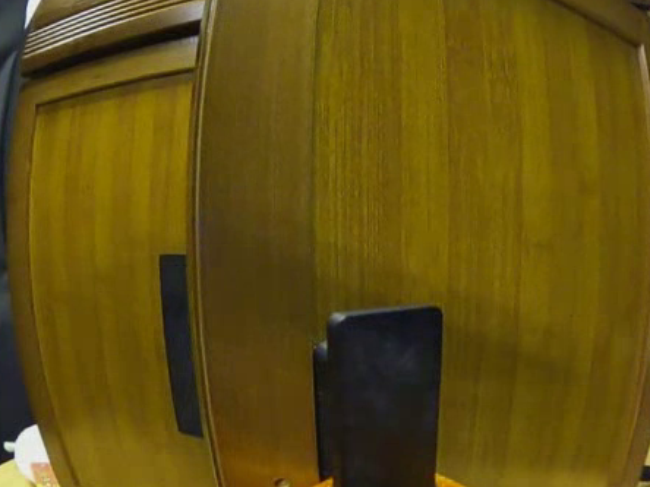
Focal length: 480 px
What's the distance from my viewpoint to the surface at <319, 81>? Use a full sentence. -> The camera's distance to the surface at <319, 81> comes out to 149 mm.
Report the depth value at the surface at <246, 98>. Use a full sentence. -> From the lens, the surface at <246, 98> is about 137 mm away.
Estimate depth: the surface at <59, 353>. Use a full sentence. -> The depth of the surface at <59, 353> is 363 mm.
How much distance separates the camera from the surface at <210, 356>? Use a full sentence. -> The surface at <210, 356> appears at a camera distance of 135 mm.
